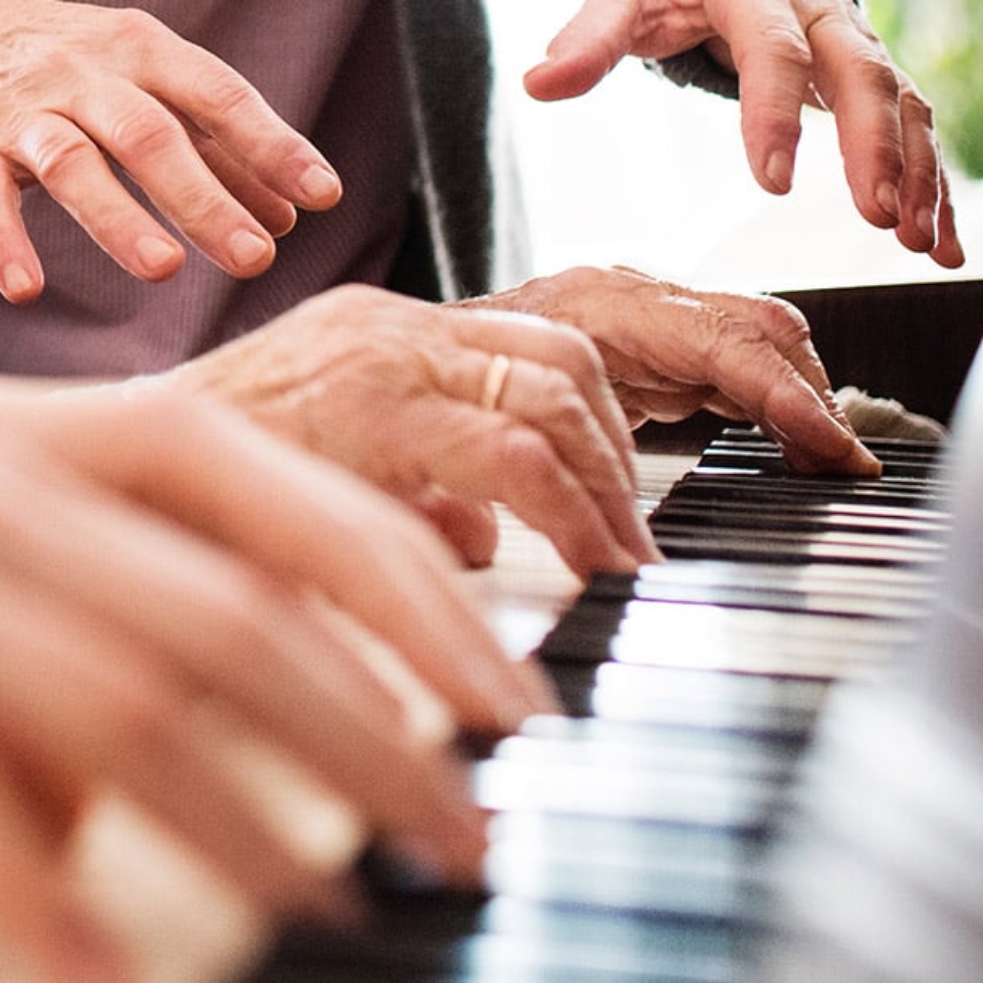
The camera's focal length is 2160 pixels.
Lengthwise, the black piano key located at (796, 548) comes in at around 4 inches.
